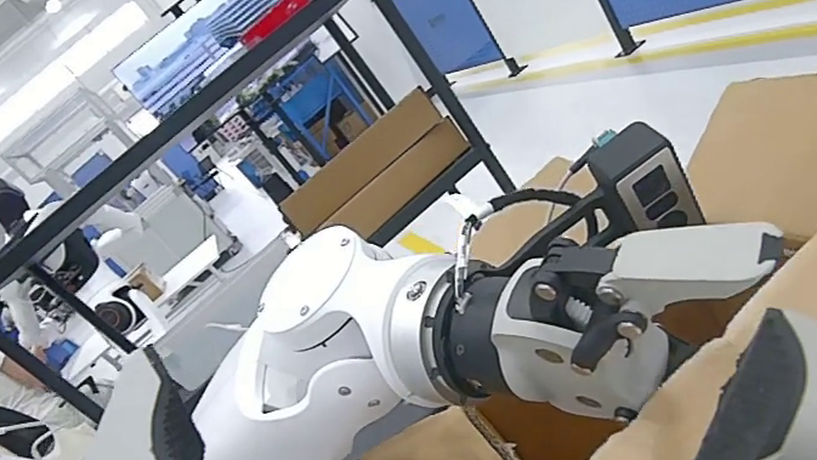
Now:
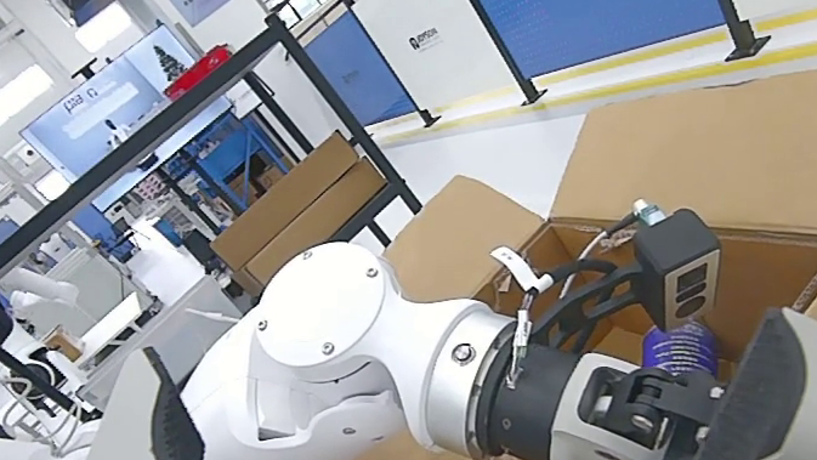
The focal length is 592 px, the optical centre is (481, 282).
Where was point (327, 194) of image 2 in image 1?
[405, 156]
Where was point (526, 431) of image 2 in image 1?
moved
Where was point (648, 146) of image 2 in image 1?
[811, 139]
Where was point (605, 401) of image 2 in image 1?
moved
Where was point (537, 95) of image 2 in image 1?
[633, 46]
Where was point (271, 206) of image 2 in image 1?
[348, 165]
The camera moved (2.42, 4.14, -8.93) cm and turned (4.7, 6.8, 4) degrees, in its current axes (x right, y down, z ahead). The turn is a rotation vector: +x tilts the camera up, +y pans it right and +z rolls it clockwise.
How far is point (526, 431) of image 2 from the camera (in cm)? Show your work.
Same point in image 1: it moved, so can't triangulate
Depth by eye ≈ 26.8 cm
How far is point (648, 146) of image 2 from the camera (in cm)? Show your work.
Same point in image 1: (811, 139)
Lens distortion: too large to triangulate
Depth by eye ≈ 52.2 cm
